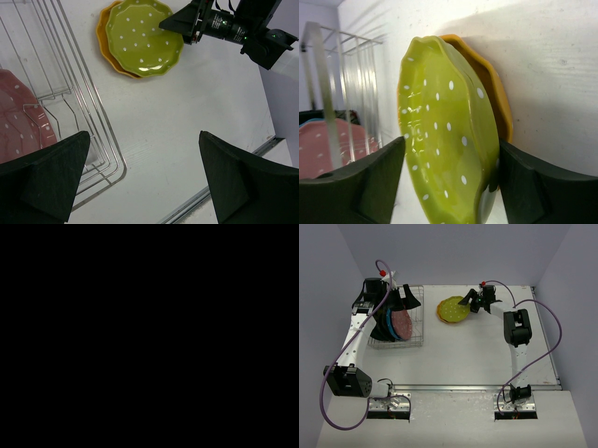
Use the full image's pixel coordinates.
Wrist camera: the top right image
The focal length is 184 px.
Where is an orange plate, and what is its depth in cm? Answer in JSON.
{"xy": [501, 102], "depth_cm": 14.2}
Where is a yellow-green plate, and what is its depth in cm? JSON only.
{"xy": [444, 135], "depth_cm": 19.2}
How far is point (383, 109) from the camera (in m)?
0.397
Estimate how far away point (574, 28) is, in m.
0.118
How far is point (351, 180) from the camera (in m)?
0.070
